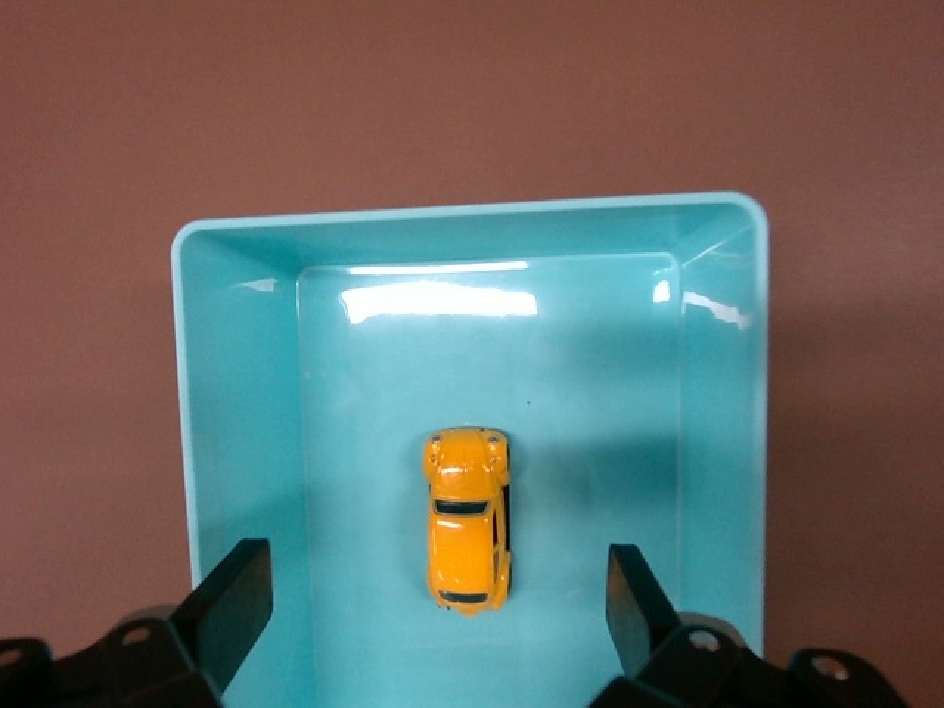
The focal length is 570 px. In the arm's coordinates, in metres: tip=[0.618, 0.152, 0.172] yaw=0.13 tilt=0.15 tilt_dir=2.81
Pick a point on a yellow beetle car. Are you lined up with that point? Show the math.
Yellow beetle car: at (463, 457)
Going straight down, the gripper lands at: (493, 472)
Gap right in the picture ≈ -0.015 m
Gap up in the picture ≈ 0.007 m
Picture right, in the arm's axes = (cos(yaw), sin(yaw)) = (cos(0.13), sin(0.13)) = (0.992, 0.130)
Picture up, in the arm's axes = (-sin(yaw), cos(yaw)) = (-0.130, 0.992)
Move = gap right · picture right + gap up · picture up = -0.015 · (0.992, 0.130) + 0.007 · (-0.130, 0.992) = (-0.016, 0.005) m
Target = tip + move = (0.618, 0.152) + (-0.016, 0.005) = (0.602, 0.157) m
Distance to move = √((-0.016)² + 0.005²) = 0.017 m
Lined up (within 0.02 m)? 0.017 < 0.02, so yes
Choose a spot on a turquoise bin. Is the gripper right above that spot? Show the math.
Turquoise bin: at (587, 328)
Going straight down, the gripper lands at: (493, 472)
Gap right in the picture ≈ 0.051 m
Gap up in the picture ≈ 0.075 m
Picture right, in the arm's axes = (cos(yaw), sin(yaw)) = (cos(0.13), sin(0.13)) = (0.992, 0.130)
Picture up, in the arm's axes = (-sin(yaw), cos(yaw)) = (-0.130, 0.992)
Move = gap right · picture right + gap up · picture up = 0.051 · (0.992, 0.130) + 0.075 · (-0.130, 0.992) = (0.041, 0.081) m
Target = tip + move = (0.618, 0.152) + (0.041, 0.081) = (0.659, 0.233) m
Distance to move = √(0.041² + 0.081²) = 0.091 m
Lined up (within 0.02 m)? 0.091 ≥ 0.02, so no
